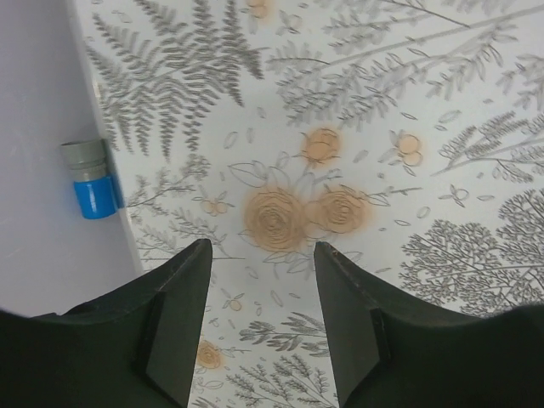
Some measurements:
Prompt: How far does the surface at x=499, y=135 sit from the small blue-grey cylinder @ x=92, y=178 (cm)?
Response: Around 26.6 cm.

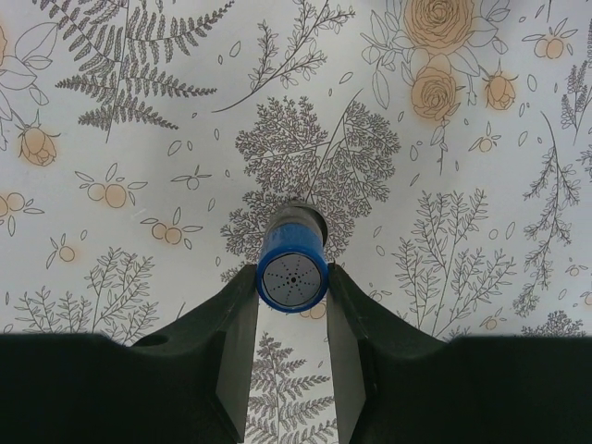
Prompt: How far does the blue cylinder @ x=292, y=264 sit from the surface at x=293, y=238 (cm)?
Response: Around 1.3 cm.

